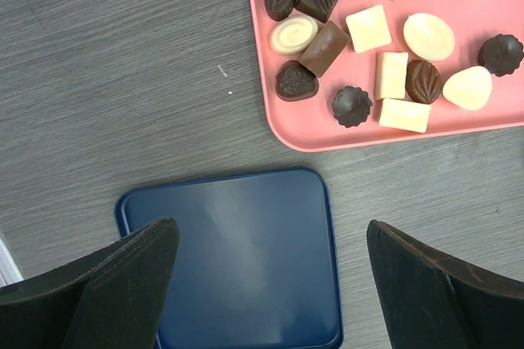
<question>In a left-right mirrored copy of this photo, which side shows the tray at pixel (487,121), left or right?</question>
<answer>left</answer>
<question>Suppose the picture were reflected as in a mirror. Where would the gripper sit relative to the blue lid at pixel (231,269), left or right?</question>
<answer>left</answer>
